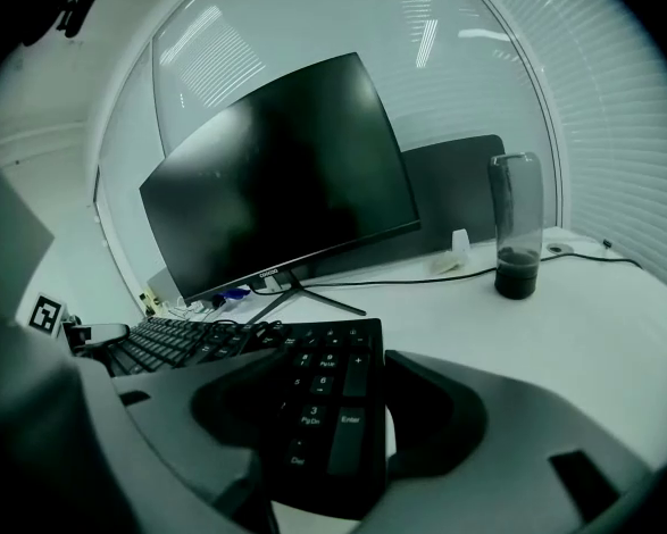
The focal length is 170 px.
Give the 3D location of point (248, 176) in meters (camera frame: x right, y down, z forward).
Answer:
(-0.160, -0.169, 0.280)

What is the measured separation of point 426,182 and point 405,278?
0.21m

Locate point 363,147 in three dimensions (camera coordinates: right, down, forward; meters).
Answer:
(0.050, -0.202, 0.253)

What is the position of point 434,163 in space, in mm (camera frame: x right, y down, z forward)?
(211, -216, 294)

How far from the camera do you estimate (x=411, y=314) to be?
0.26 m

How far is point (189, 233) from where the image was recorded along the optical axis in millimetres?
326

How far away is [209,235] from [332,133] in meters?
0.32

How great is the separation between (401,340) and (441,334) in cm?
5.6

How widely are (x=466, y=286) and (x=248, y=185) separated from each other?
43.5cm

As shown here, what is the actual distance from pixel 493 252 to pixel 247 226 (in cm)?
51.9

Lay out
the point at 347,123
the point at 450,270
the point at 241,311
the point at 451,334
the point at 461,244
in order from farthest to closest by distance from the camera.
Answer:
the point at 241,311, the point at 461,244, the point at 450,270, the point at 347,123, the point at 451,334

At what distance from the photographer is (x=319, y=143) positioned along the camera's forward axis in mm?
255

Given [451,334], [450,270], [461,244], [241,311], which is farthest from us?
[241,311]

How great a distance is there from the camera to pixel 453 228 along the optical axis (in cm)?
34.6

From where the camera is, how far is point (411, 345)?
21.0 cm

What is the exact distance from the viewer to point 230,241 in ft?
1.07

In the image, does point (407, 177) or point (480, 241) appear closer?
point (407, 177)

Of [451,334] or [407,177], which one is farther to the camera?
[407,177]

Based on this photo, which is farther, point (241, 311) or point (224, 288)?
point (241, 311)

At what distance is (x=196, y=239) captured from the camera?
33.0cm

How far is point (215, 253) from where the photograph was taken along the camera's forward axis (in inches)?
13.33

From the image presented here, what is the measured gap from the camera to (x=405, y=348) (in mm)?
211

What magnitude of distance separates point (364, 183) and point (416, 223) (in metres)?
0.12
